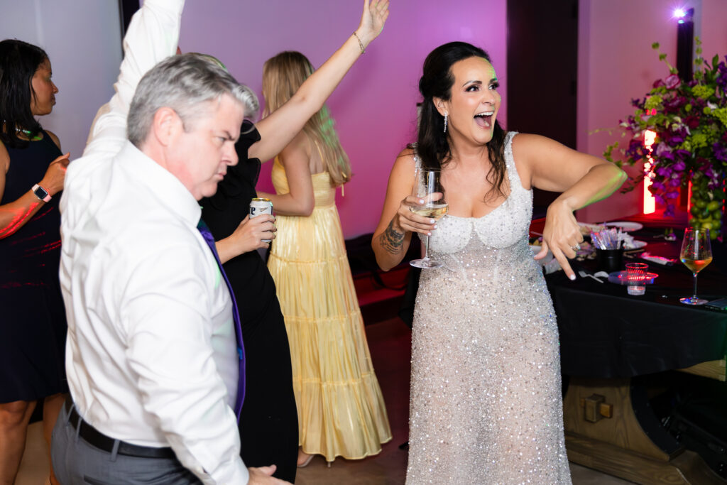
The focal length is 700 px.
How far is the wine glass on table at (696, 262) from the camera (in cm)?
247.5
